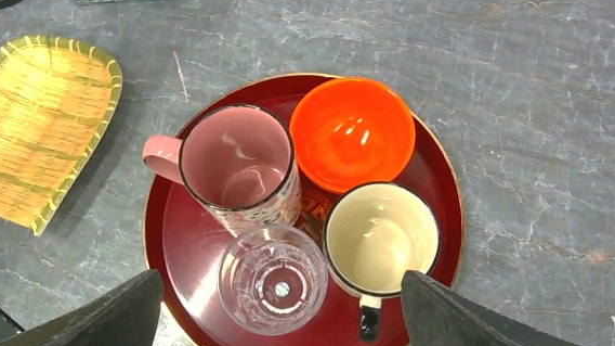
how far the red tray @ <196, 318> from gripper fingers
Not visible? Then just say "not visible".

0.275 meters

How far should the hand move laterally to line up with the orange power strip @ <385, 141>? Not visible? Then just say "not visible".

not visible

